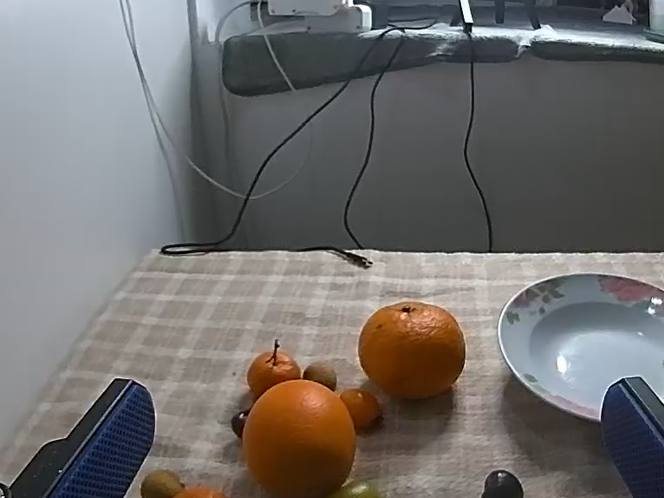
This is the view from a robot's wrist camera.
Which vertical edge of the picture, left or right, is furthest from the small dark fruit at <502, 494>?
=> left
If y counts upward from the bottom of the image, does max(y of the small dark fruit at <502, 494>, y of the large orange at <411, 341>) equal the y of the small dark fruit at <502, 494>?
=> no
